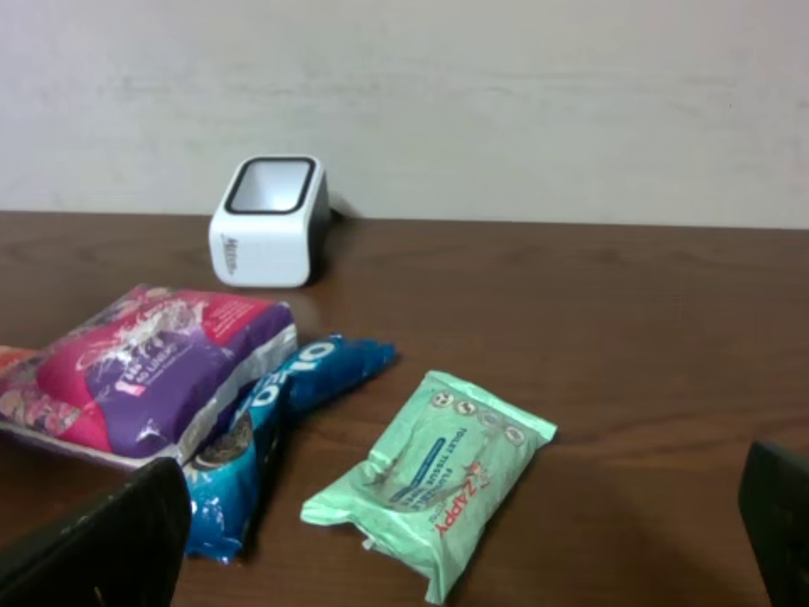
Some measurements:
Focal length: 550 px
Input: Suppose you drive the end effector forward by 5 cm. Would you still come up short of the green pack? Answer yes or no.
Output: yes
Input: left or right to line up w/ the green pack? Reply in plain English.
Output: Confirmed: left.
